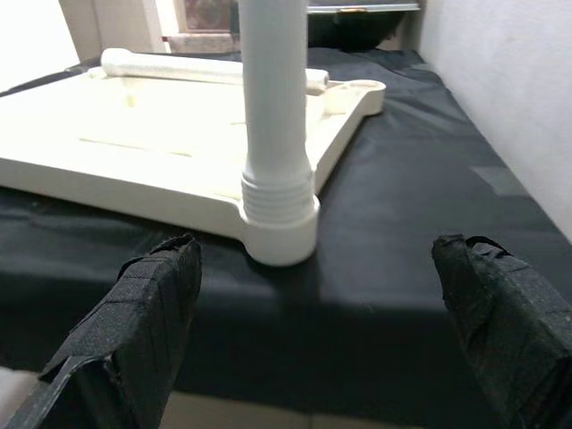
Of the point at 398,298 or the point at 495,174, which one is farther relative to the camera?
the point at 495,174

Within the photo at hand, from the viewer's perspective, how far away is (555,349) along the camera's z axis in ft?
0.20

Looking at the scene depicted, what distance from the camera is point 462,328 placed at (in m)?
0.09

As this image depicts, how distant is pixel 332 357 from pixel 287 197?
10.8cm

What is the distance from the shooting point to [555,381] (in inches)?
2.42

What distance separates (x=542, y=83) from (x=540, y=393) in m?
0.39

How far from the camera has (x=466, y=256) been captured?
86 millimetres

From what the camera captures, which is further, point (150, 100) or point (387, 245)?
point (150, 100)

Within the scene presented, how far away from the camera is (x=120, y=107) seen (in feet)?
1.70

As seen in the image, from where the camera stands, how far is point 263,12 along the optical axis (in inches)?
7.09

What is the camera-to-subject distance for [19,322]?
26.8 cm

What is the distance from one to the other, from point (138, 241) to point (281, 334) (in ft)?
0.41

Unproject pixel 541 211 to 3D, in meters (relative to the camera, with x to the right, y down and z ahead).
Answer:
(0.210, 0.000, 0.299)

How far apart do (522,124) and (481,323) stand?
1.265 ft

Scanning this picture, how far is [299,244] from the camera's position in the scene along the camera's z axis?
0.808 ft

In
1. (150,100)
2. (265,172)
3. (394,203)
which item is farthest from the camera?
(150,100)

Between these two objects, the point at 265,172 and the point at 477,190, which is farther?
the point at 477,190

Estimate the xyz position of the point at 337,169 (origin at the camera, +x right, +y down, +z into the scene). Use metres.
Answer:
(0.051, -0.042, 0.369)

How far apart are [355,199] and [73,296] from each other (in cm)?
23.0

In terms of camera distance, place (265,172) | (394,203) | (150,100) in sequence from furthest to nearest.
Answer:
(150,100) > (394,203) > (265,172)

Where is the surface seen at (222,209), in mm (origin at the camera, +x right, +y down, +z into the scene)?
(-47, -1, 258)

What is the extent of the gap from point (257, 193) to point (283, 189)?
17mm

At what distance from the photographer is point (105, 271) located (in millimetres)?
243
